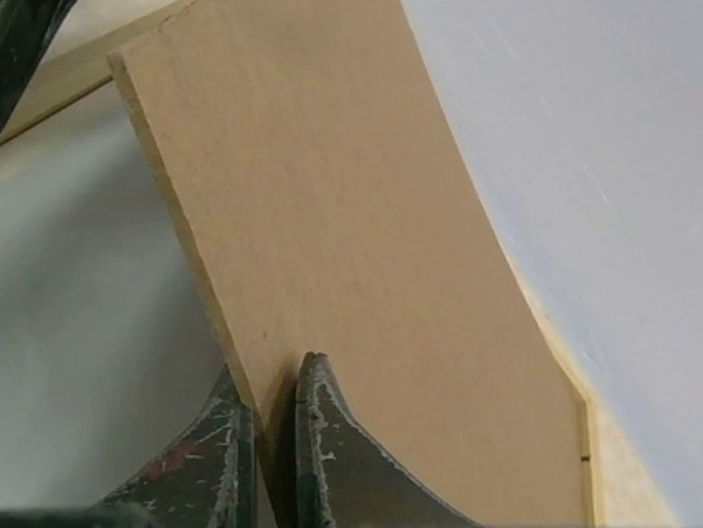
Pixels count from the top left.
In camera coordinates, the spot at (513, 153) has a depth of twenty-five inches.
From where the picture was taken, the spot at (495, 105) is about twenty-four inches away.
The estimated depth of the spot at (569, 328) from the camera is twenty-six inches.
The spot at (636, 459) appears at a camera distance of twenty-five inches.
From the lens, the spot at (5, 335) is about eight inches away.
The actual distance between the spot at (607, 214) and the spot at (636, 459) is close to nine inches.
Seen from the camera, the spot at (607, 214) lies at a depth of twenty-four inches.
